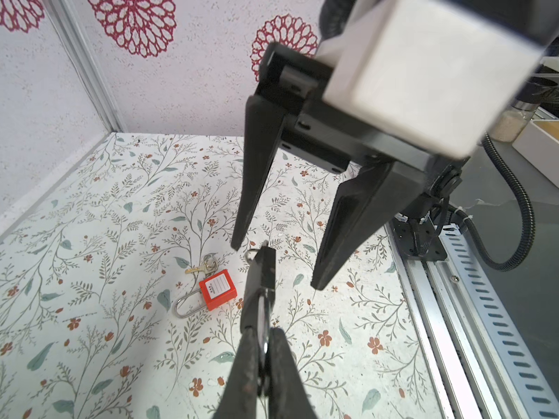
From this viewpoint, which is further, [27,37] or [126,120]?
[126,120]

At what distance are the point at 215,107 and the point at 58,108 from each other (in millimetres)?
385

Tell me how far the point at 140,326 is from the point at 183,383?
9.8 centimetres

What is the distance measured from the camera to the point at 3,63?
426 millimetres

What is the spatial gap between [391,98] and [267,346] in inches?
3.15

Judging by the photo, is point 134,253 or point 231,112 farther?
point 231,112

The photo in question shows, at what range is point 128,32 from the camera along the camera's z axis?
552mm

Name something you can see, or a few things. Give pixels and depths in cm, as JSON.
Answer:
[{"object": "red padlock", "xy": [218, 291], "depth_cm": 33.3}]

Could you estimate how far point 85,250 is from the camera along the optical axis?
393 mm

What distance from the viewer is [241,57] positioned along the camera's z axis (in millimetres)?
584

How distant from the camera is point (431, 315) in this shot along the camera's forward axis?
0.34m

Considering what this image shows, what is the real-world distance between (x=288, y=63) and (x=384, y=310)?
33.7 centimetres

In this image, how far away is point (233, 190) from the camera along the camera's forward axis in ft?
1.66

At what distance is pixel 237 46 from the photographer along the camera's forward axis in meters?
0.57

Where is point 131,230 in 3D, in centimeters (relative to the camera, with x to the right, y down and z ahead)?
(-28.2, 3.7, 42.5)

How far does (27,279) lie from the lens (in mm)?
353

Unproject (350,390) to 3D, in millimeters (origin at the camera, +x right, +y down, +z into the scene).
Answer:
(81, 197, 282)

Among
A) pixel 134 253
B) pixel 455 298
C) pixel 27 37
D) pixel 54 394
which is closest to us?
pixel 54 394
